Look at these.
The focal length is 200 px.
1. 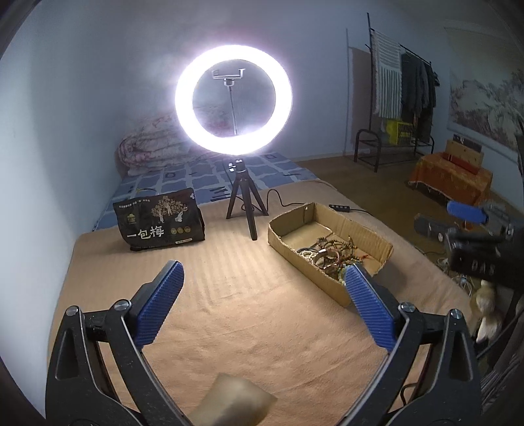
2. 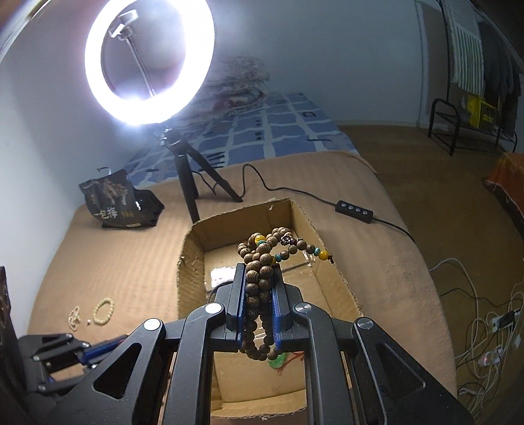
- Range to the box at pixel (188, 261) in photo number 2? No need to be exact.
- 267 mm
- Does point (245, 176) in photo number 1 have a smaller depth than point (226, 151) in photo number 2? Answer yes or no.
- yes
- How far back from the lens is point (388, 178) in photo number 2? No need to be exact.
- 889 mm
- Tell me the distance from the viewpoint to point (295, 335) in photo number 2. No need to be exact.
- 67 mm
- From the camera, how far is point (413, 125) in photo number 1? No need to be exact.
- 1803 mm
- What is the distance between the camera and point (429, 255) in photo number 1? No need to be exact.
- 780 mm
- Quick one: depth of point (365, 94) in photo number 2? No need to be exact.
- 1224 mm
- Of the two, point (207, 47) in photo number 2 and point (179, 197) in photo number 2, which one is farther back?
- point (179, 197) in photo number 2
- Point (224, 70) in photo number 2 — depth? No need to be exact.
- 786 mm
